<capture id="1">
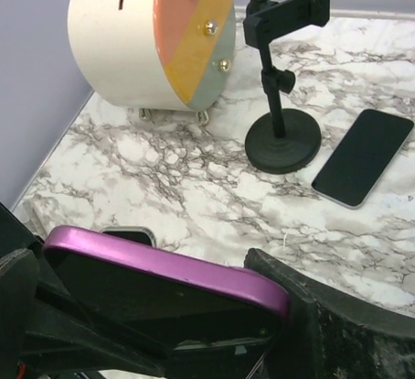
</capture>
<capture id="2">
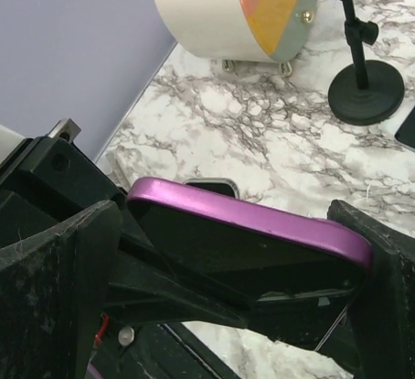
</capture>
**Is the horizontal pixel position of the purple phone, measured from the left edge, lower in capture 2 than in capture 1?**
no

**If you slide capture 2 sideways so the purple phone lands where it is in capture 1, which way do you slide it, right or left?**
left

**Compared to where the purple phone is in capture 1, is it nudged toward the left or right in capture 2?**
right

